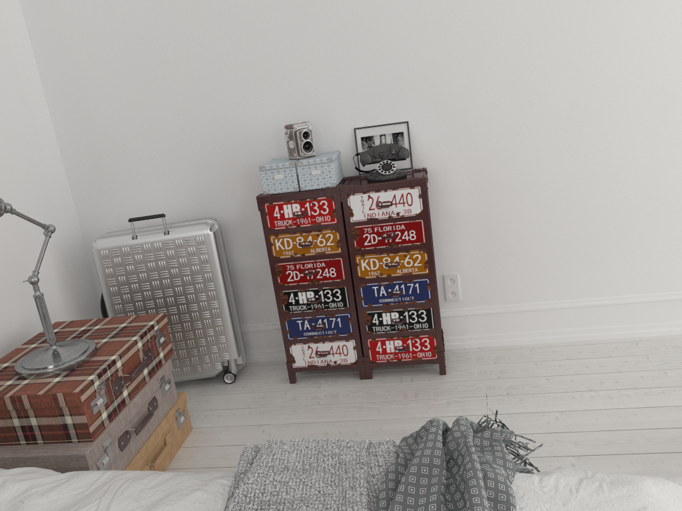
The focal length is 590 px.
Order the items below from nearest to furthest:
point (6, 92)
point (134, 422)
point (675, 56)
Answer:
point (134, 422) → point (675, 56) → point (6, 92)

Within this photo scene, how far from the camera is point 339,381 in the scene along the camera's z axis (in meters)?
2.83

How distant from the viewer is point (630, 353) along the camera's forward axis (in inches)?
106

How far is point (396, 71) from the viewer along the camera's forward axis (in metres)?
2.66

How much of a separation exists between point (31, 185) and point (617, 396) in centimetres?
275

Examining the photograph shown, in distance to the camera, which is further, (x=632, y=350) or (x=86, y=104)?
(x=86, y=104)

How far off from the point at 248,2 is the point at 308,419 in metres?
1.87

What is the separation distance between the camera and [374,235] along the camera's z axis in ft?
8.55

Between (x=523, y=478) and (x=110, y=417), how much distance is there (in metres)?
1.41

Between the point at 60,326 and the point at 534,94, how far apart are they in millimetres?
2271

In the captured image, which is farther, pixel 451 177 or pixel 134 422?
pixel 451 177

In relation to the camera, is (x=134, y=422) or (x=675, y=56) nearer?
(x=134, y=422)

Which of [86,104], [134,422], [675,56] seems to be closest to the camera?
[134,422]

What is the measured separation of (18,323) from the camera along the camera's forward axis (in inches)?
102

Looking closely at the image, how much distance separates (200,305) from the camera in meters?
2.85

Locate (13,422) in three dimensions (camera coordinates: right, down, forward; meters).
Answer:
(-1.06, 0.54, 1.92)

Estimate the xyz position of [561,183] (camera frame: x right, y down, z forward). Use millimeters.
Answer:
(1008, -328, 2706)

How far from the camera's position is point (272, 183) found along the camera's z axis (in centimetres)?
261

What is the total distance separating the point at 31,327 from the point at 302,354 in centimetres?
124

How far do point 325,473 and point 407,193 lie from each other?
1.50 m

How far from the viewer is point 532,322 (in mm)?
2911

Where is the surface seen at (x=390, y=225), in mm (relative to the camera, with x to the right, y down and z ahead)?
(217, -130, 2586)

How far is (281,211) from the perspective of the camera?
264cm
